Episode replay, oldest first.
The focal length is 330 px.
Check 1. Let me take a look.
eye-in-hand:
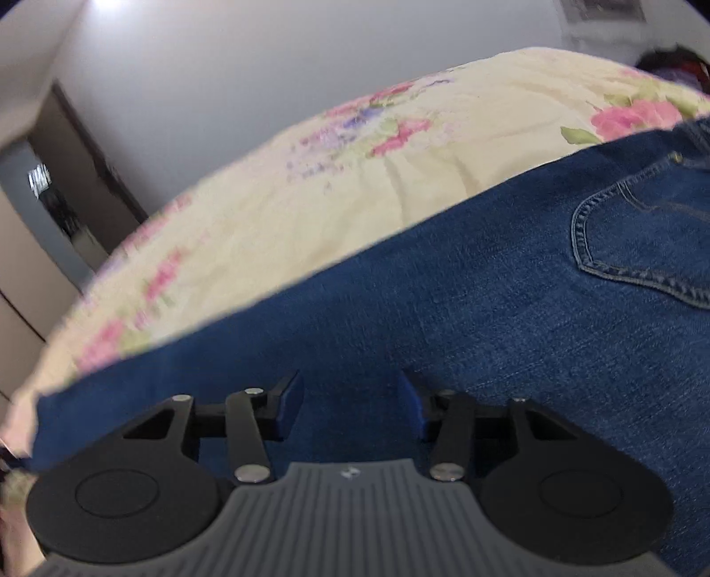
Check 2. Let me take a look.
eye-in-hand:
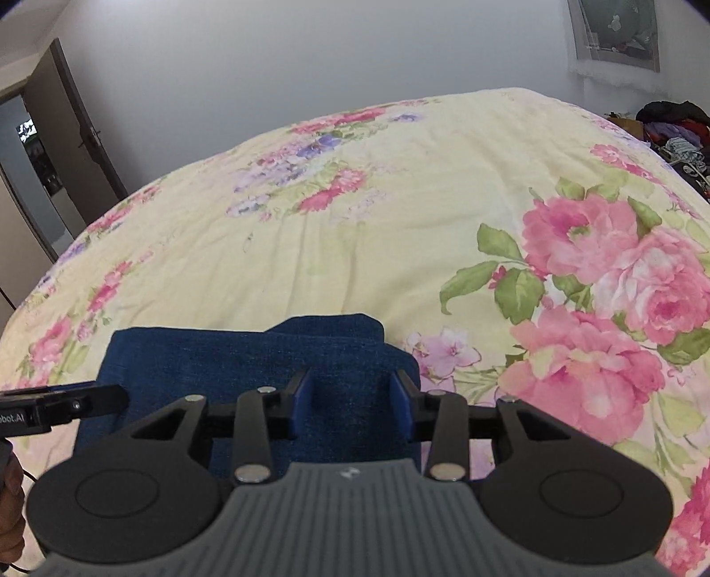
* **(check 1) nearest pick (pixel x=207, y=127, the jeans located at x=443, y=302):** the jeans located at x=443, y=302
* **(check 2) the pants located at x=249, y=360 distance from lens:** 6.3 in
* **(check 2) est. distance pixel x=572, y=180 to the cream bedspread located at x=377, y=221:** 9.3 in
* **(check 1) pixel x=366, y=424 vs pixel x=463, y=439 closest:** pixel x=463, y=439
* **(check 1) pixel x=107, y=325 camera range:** 19.1 in
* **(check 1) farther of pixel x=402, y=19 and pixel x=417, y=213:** pixel x=402, y=19
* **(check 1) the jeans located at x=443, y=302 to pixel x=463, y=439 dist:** 4.6 in
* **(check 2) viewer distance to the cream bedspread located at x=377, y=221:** 13.6 in
